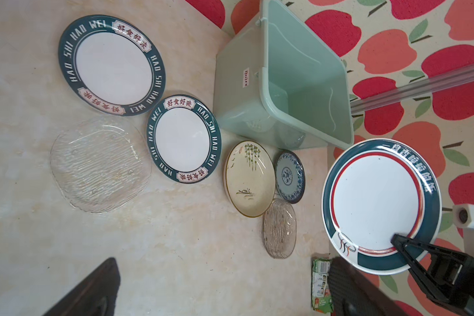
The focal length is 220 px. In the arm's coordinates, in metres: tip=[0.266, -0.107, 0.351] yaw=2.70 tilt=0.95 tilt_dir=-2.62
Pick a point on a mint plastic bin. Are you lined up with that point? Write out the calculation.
Mint plastic bin: at (242, 91)
Going straight down, the gripper lands at: (90, 224)
Error right in the picture ≈ 0.225 m
Error up in the picture ≈ 0.237 m
Picture right, in the arm's axes = (cos(yaw), sin(yaw)) = (cos(2.70), sin(2.70)) = (-0.904, 0.427)
Picture up, in the arm's axes = (-sin(yaw), cos(yaw)) = (-0.427, -0.904)
Move = error right · picture right + error up · picture up = 0.225 · (-0.904, 0.427) + 0.237 · (-0.427, -0.904) = (-0.305, -0.118) m
Target = tip + move = (0.266, -0.107) + (-0.305, -0.118) = (-0.039, -0.225) m
Distance to move = √((-0.305)² + (-0.118)²) = 0.327 m
Lined up (within 0.02 m)? 0.327 ≥ 0.02, so no
